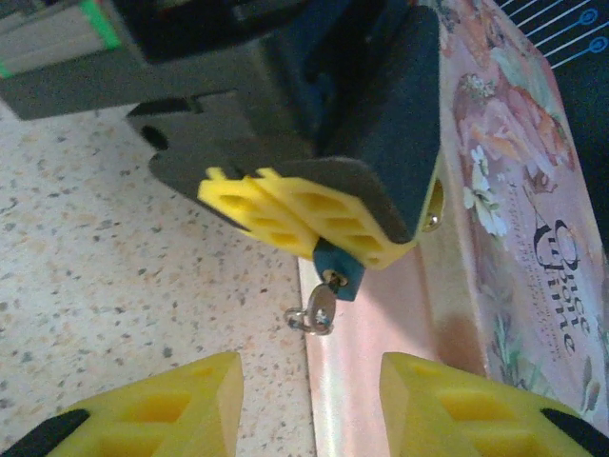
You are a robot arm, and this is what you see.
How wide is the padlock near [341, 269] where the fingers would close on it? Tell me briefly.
Something like 1.1 cm.
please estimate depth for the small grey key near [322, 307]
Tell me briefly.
Roughly 10.8 cm from the viewpoint.
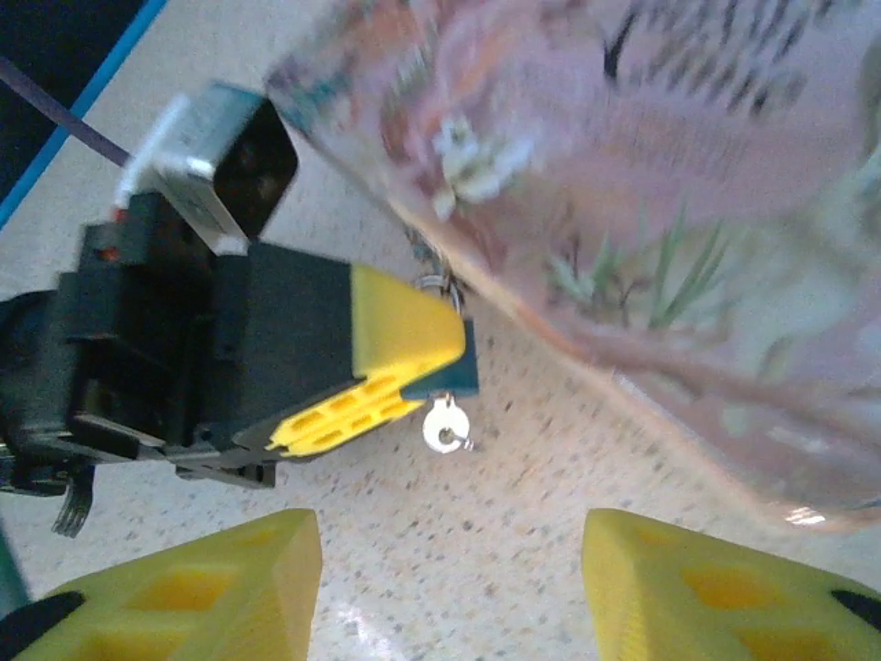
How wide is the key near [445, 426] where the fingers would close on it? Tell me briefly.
Something like 1.5 cm.
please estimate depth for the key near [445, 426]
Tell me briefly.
Roughly 16.8 cm from the viewpoint.
